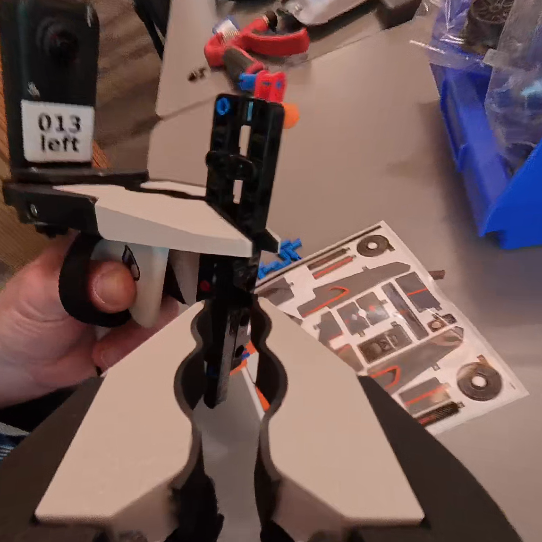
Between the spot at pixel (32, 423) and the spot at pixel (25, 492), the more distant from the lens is the spot at pixel (32, 423).
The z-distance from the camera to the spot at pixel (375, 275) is 11.6 inches.
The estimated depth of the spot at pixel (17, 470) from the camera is 2.4 inches.
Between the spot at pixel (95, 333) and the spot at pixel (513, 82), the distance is 10.0 inches.
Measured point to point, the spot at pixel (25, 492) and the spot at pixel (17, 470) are 0.2 inches apart.
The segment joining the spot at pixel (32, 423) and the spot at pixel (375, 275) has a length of 11.8 inches.
